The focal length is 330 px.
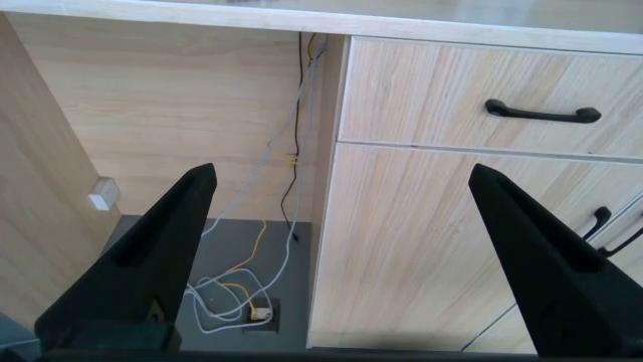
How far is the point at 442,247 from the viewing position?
55.2 centimetres

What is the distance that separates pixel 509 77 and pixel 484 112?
0.134 feet

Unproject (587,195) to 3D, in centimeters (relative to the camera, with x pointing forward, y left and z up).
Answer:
(45.5, -35.1, -1.2)

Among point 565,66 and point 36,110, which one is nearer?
point 565,66

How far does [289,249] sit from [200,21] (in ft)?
3.404

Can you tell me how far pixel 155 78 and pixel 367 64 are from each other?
800 millimetres

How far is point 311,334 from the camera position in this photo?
0.880m

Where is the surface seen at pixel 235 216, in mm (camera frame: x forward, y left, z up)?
(1336, 342, -118)

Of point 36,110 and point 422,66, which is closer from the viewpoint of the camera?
point 422,66

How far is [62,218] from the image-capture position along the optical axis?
1.012 m

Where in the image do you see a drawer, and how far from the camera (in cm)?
(452, 91), 33.9 cm

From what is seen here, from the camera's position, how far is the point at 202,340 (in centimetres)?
106.5

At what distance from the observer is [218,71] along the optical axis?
899 millimetres

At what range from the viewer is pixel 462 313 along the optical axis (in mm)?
745

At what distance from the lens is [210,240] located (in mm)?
1276

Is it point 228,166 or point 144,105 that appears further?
point 228,166

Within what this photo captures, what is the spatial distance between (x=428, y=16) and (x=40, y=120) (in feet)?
3.486

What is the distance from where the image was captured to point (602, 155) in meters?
0.402
